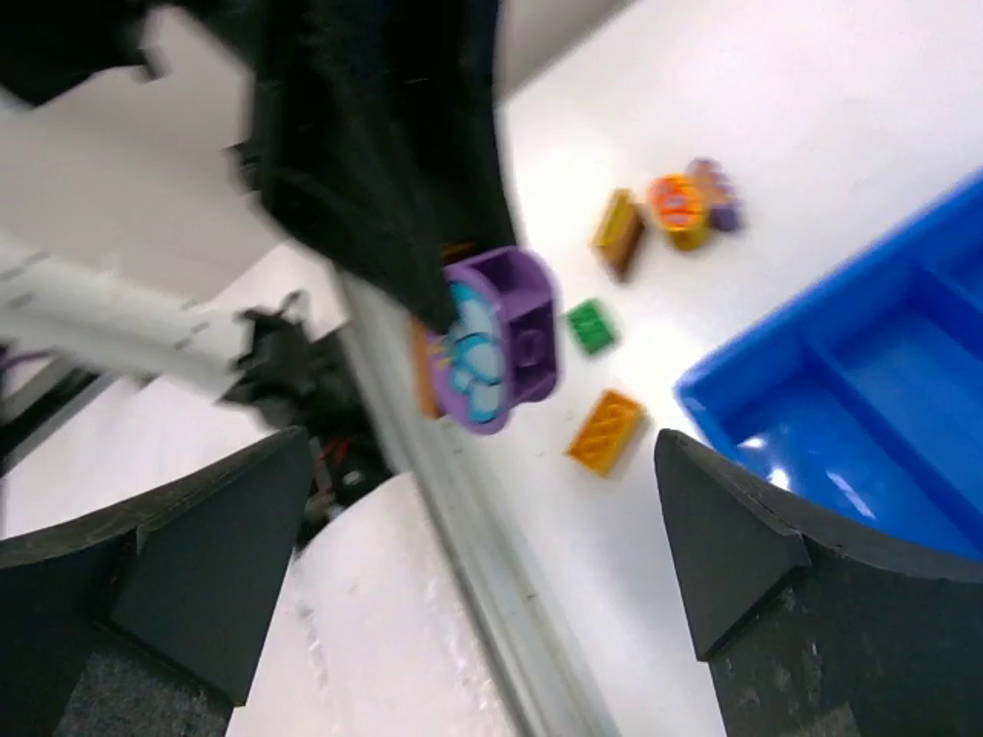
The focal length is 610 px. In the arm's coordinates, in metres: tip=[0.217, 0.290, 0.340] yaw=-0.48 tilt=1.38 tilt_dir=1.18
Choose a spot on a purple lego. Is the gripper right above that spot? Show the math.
Purple lego: at (493, 364)
Going straight down, the gripper lands at: (703, 595)
Gap right in the picture ~ -0.015 m
Gap up in the picture ~ 0.042 m
Picture right, in the arm's axes = (cos(yaw), sin(yaw)) = (cos(-0.48), sin(-0.48)) = (0.887, -0.462)
Picture up, in the arm's axes = (-sin(yaw), cos(yaw)) = (0.462, 0.887)
Move = gap right * picture right + gap up * picture up = -0.015 * (0.887, -0.462) + 0.042 * (0.462, 0.887) = (0.006, 0.044) m
Goal = tip + move = (0.217, 0.290) + (0.006, 0.044) = (0.223, 0.334) m
Distance to move = sqrt(0.006**2 + 0.044**2) = 0.044 m
Lined up (within 0.02 m)? 0.044 >= 0.02, so no
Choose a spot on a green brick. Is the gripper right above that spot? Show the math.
Green brick: at (589, 323)
Going straight down, the gripper lands at: (703, 595)
Gap right in the picture ~ -0.061 m
Gap up in the picture ~ 0.220 m
Picture right, in the arm's axes = (cos(yaw), sin(yaw)) = (cos(-0.48), sin(-0.48)) = (0.887, -0.462)
Picture up, in the arm's axes = (-sin(yaw), cos(yaw)) = (0.462, 0.887)
Move = gap right * picture right + gap up * picture up = -0.061 * (0.887, -0.462) + 0.220 * (0.462, 0.887) = (0.048, 0.223) m
Goal = tip + move = (0.217, 0.290) + (0.048, 0.223) = (0.265, 0.513) m
Distance to move = sqrt(0.048**2 + 0.223**2) = 0.228 m
Lined up (within 0.02 m)? 0.228 >= 0.02, so no
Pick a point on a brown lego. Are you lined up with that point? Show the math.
Brown lego: at (622, 226)
Going straight down, the gripper lands at: (703, 595)
Gap right in the picture ~ -0.020 m
Gap up in the picture ~ 0.298 m
Picture right, in the arm's axes = (cos(yaw), sin(yaw)) = (cos(-0.48), sin(-0.48)) = (0.887, -0.462)
Picture up, in the arm's axes = (-sin(yaw), cos(yaw)) = (0.462, 0.887)
Move = gap right * picture right + gap up * picture up = -0.020 * (0.887, -0.462) + 0.298 * (0.462, 0.887) = (0.120, 0.274) m
Goal = tip + move = (0.217, 0.290) + (0.120, 0.274) = (0.337, 0.564) m
Distance to move = sqrt(0.120**2 + 0.274**2) = 0.299 m
Lined up (within 0.02 m)? 0.299 >= 0.02, so no
